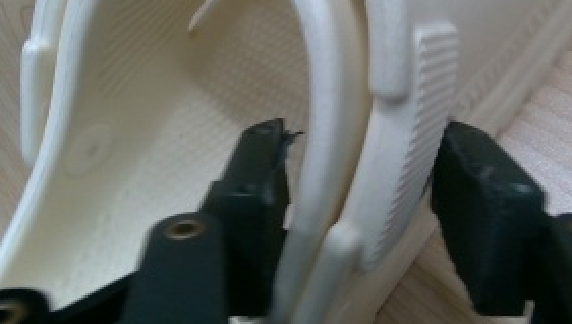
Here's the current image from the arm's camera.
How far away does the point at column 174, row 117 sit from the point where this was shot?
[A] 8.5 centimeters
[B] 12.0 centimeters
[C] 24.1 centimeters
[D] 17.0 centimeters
D
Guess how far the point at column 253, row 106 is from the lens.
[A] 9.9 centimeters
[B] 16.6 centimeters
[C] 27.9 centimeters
B
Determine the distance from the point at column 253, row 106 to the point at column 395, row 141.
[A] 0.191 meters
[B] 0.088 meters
B
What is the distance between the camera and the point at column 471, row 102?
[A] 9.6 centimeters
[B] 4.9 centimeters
A
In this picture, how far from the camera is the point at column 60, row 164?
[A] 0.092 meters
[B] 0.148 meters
B
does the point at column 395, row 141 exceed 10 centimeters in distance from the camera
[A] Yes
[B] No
B
